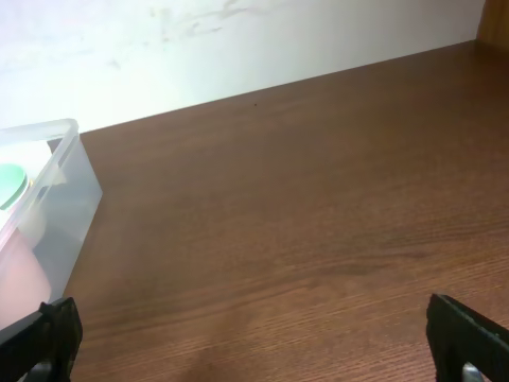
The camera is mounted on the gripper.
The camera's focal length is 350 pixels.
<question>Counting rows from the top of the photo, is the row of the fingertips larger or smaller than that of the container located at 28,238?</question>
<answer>larger</answer>
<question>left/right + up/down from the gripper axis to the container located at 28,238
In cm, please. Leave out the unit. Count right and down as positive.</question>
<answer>-17.3, 7.7</answer>
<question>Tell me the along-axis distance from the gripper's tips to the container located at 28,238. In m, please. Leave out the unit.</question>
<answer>0.158</answer>
